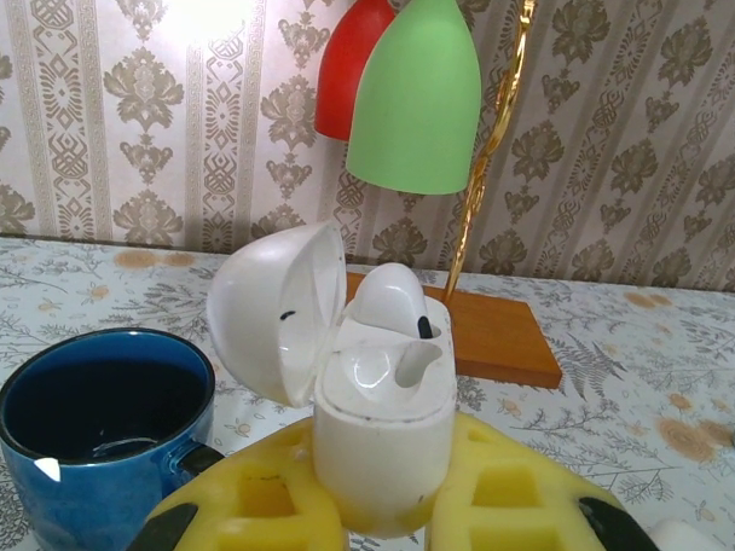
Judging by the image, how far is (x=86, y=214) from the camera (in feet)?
1.625

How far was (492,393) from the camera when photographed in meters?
0.400

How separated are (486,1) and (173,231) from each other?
1.326 feet

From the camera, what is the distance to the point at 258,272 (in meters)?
0.066

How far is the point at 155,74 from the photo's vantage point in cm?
44.2

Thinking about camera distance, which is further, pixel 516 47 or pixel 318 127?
pixel 318 127

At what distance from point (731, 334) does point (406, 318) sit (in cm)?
68.0

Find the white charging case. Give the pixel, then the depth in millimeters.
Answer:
[381,406], 62 millimeters

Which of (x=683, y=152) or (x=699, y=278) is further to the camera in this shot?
(x=699, y=278)

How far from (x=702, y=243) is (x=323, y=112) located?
0.600 metres

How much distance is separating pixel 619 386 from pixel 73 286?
1.683ft

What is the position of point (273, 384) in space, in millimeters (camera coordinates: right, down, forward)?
(-13, 15, 65)

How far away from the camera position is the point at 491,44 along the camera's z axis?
48.0 centimetres

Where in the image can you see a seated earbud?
(387, 300)

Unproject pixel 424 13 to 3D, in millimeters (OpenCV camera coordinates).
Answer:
(32, -146, 259)

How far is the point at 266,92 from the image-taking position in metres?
0.467

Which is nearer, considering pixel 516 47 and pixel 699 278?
pixel 516 47

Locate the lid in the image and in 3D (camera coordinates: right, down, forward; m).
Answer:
(278,308), at (-0.012, 0.004, 0.063)

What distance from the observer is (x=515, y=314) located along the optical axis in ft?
1.597

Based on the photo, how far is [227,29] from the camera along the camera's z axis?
0.434 metres
